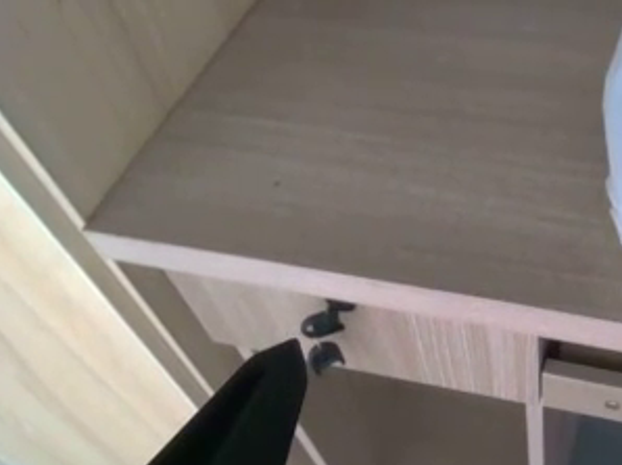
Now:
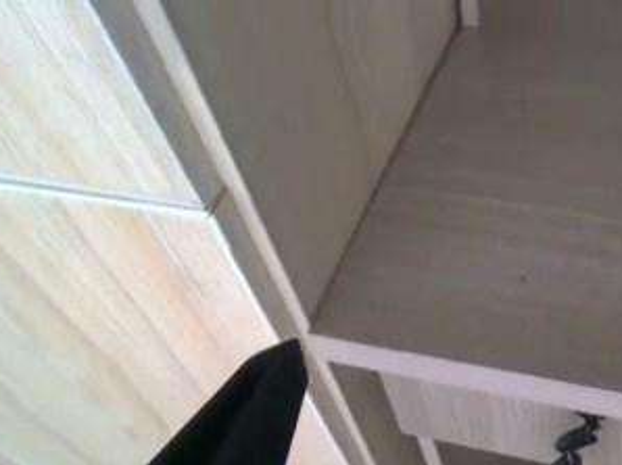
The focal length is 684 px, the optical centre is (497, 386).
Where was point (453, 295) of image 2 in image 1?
[204, 193]
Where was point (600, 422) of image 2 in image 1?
[351, 310]
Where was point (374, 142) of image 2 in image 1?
[158, 70]
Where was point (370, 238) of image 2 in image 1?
[145, 150]
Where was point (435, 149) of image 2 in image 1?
[221, 78]
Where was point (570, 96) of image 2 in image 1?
[355, 35]
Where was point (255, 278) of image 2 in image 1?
[11, 170]
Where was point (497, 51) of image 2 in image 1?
out of view
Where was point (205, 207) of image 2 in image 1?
out of view
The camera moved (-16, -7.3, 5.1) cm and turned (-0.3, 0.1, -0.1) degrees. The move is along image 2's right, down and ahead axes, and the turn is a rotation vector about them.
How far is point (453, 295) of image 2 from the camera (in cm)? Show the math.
Same point in image 1: (204, 193)
Lens distortion: small
With the camera's turn undone = (204, 193) rotated by (0.3, -0.1, 0.1) degrees = (202, 188)
Disparity in x = 202 − 453 = -251 px
Pixels from centre = 202 − 497 = -295 px
Depth = (focal length × move right − pixels from centre × move ahead) ÷ disparity = (684 × (-16) − (-295) × 5.1) ÷ (-251) = (-10944 − (-1504.5)) ÷ (-251) = -9439.5 ÷ (-251) = 37.6 cm
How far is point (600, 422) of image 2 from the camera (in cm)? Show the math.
Same point in image 1: (351, 310)
Lens distortion: small
With the camera's turn undone = (351, 310) rotated by (0.3, -0.1, 0.1) degrees = (350, 306)
Disparity in x = 350 − 600 = -250 px
Pixels from centre = 350 − 497 = -147 px
Depth = (focal length × move right − pixels from centre × move ahead) ÷ disparity = (684 × (-16) − (-147) × 5.1) ÷ (-250) = (-10944 − (-749.7)) ÷ (-250) = -10194.3 ÷ (-250) = 40.8 cm
